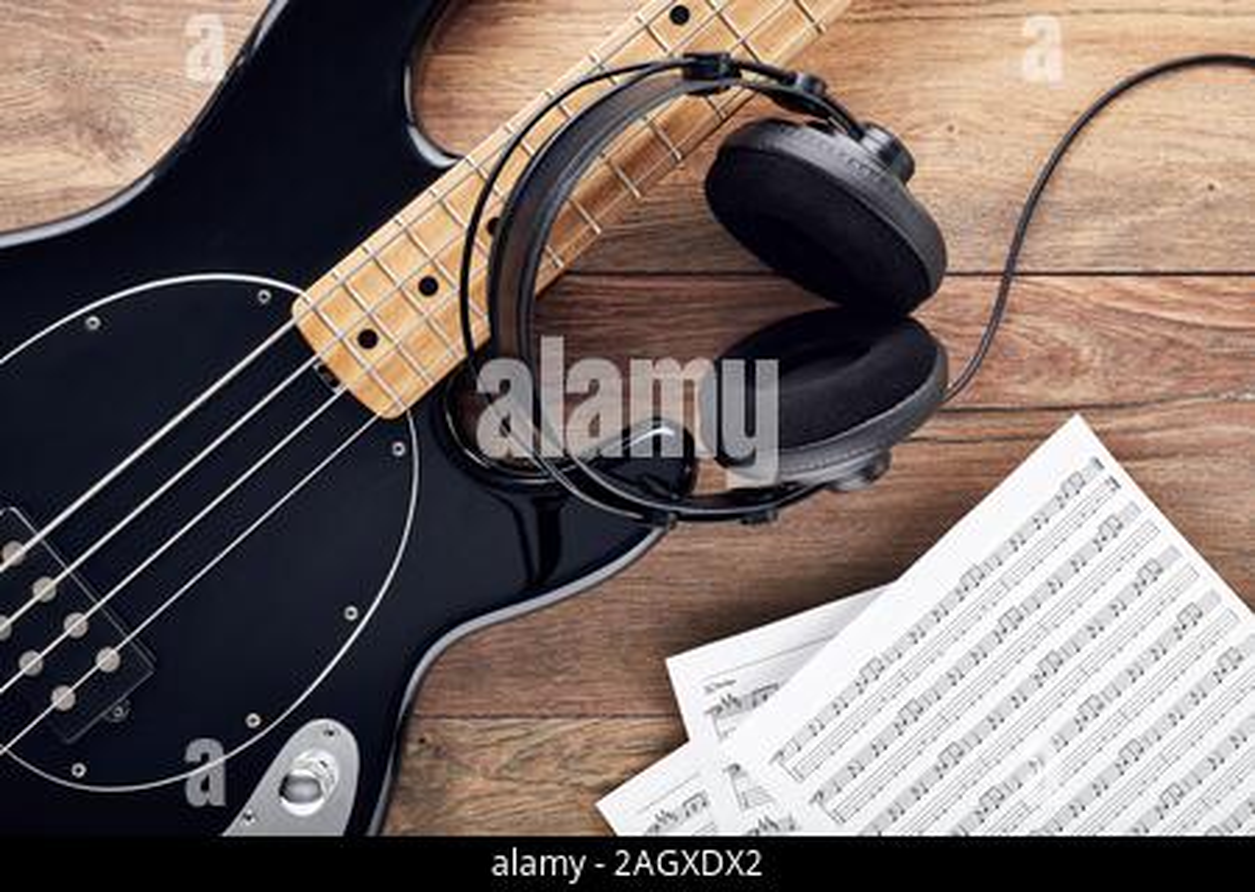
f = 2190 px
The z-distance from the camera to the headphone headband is 85.0 centimeters.
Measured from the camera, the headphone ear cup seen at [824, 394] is 90.7 centimeters away.
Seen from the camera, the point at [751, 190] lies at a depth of 90.9 centimeters.
